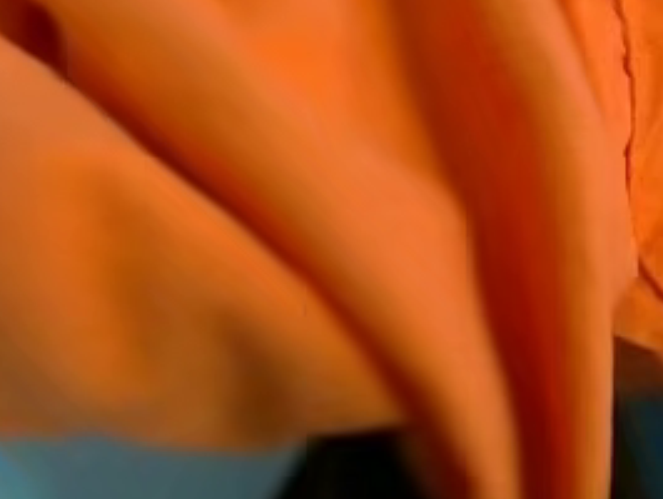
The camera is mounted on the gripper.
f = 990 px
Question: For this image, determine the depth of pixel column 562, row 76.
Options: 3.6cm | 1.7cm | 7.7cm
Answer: 7.7cm

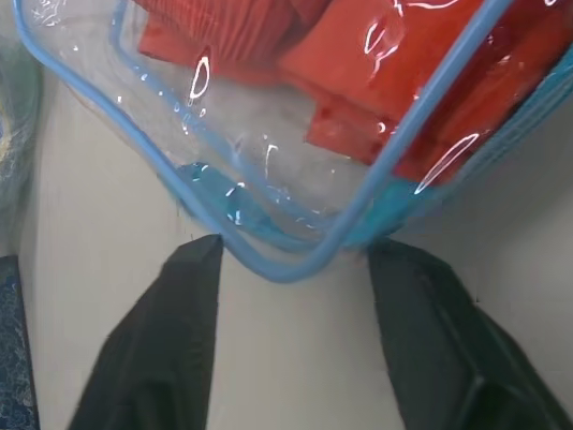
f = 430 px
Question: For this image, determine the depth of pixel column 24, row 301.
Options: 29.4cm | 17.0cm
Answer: 29.4cm

